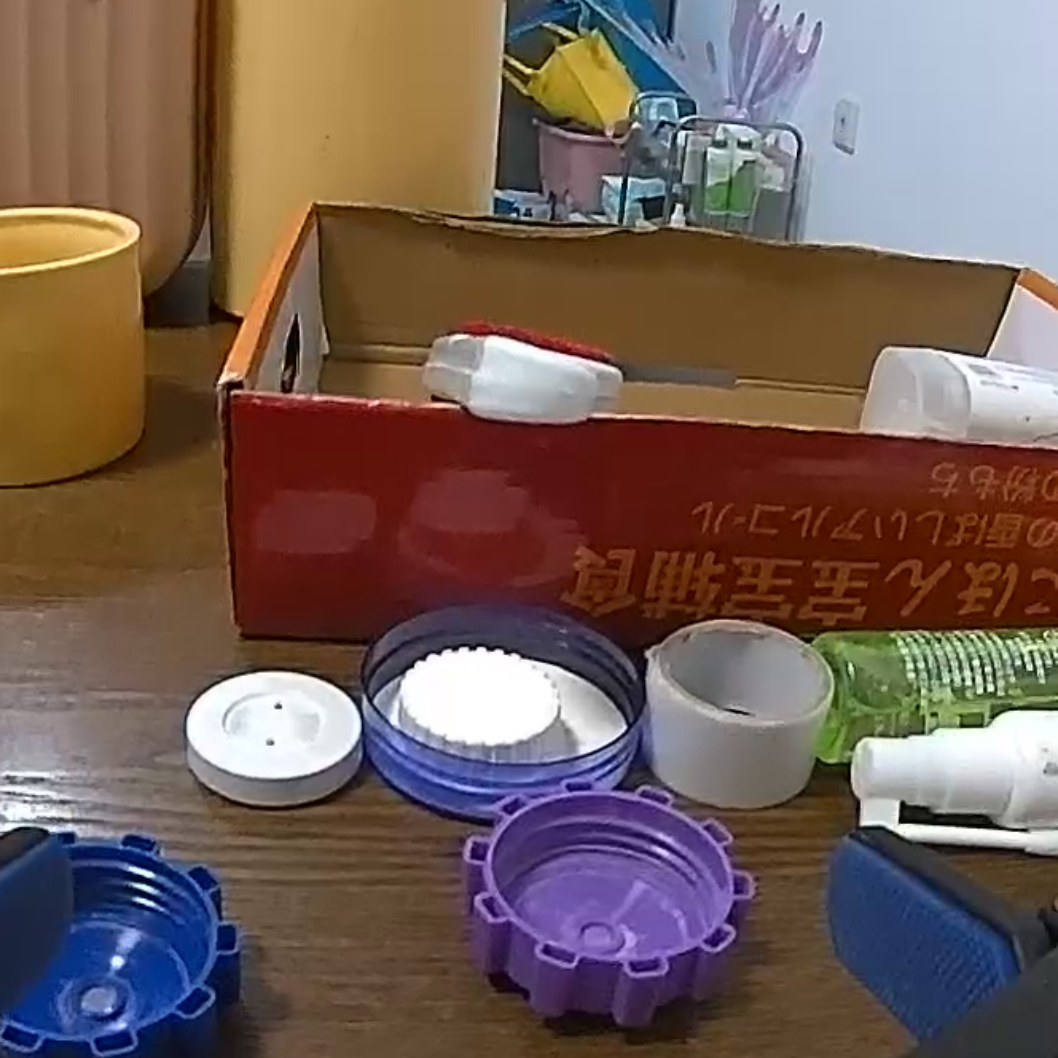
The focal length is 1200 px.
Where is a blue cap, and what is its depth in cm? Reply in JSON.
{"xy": [115, 964], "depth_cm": 20.7}
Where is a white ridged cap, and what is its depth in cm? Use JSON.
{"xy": [483, 709], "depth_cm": 26.4}
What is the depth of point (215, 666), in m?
0.303
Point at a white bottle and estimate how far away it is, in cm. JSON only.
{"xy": [999, 397], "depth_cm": 34.6}
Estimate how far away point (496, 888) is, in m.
0.210
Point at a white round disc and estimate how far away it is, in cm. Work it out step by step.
Location: (273, 736)
Edge pixels: (184, 739), (360, 739)
Span in the image = 360 - 184 = 176 px
True span ≈ 4.0 cm
Depth = focal length * true span / span in the image = 1200 * 4.0 / 176 = 27.3 cm
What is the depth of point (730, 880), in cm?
21.4
